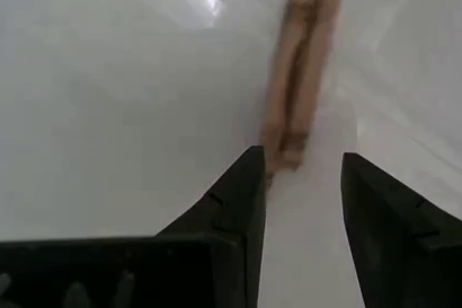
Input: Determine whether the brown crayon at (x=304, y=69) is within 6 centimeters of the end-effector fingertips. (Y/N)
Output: Y
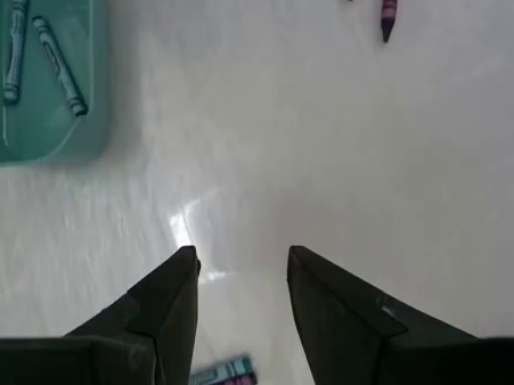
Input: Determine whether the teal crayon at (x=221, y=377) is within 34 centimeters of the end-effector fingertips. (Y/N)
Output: Y
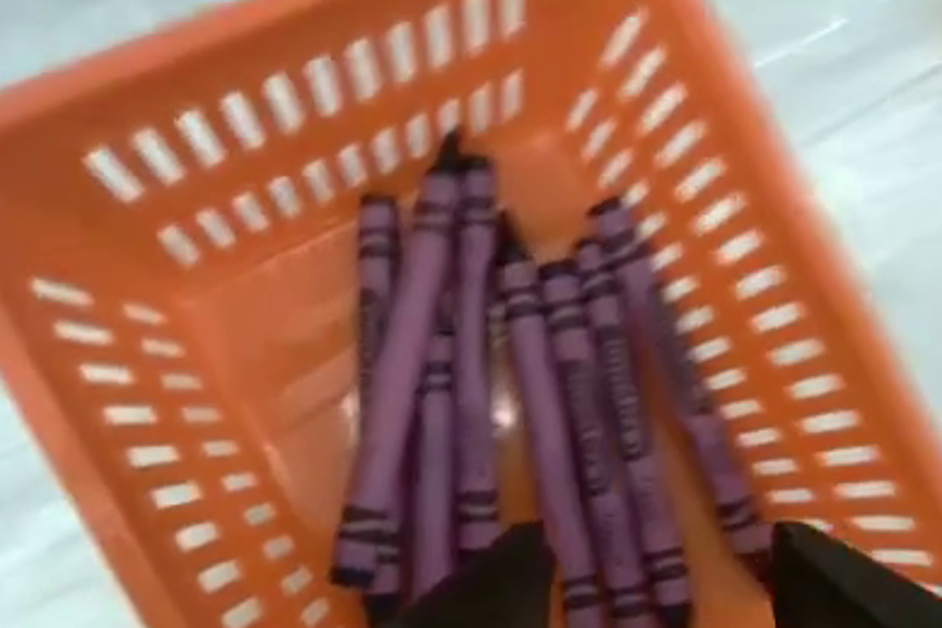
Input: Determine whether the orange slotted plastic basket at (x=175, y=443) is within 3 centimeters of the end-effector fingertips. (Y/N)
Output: N
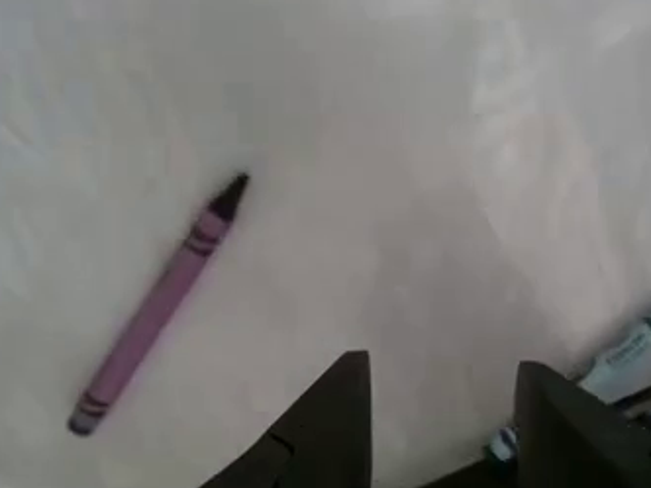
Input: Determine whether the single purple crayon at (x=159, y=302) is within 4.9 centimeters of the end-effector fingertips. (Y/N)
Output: N
